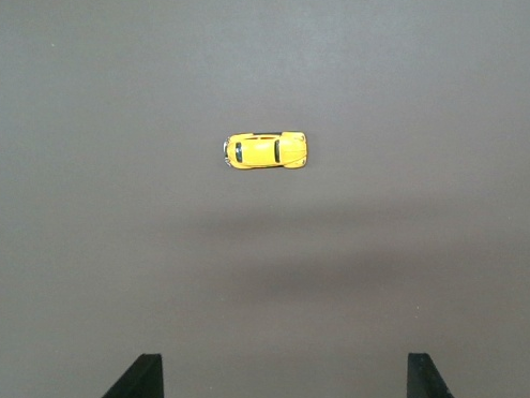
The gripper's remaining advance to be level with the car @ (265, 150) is 0.38 metres.
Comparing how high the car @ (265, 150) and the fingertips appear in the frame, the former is higher.
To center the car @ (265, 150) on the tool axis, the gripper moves 0.05 metres to the left and 0.10 metres up.
